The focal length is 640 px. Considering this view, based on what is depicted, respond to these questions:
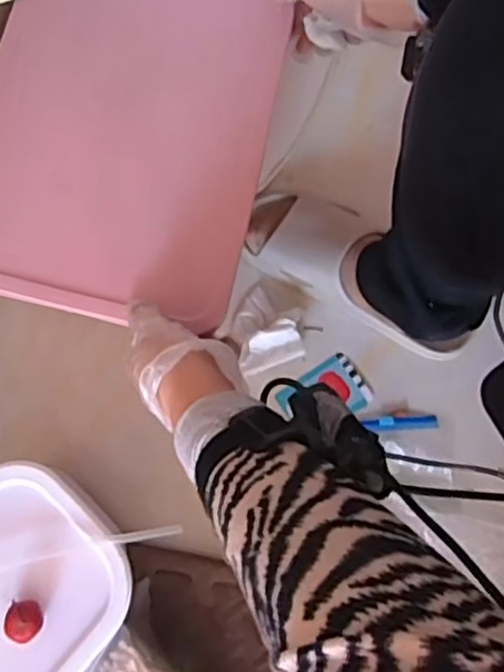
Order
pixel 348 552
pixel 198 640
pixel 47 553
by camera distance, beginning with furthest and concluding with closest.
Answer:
1. pixel 198 640
2. pixel 47 553
3. pixel 348 552

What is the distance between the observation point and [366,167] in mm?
753

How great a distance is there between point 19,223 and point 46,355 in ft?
0.647

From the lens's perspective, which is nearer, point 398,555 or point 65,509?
point 398,555

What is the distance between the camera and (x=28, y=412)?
0.697m

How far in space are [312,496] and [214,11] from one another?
18.66 inches

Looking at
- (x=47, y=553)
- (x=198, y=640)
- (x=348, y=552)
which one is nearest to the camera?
(x=348, y=552)

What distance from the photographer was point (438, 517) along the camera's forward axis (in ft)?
2.312

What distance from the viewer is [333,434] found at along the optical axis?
1.353 feet

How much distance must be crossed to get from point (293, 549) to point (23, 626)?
318mm

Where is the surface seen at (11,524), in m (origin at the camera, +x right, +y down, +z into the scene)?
(-0.202, 0.154, 0.547)

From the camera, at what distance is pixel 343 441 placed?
0.413m

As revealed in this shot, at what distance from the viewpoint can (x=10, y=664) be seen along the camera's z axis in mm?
541

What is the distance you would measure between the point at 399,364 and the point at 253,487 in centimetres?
40.9

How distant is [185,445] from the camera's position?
41.7 cm

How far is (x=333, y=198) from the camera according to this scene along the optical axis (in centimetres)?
73.4

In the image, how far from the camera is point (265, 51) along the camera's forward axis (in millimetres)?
618

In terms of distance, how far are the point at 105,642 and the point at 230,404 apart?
266 millimetres

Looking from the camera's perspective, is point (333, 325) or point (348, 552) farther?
point (333, 325)

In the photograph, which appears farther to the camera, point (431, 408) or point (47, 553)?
point (431, 408)

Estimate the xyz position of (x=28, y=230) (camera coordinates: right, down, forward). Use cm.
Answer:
(-20.2, -9.5, 55.5)

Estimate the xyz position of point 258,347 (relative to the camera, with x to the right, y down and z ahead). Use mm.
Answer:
(4, 8, 710)

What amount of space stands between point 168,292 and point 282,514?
278 mm
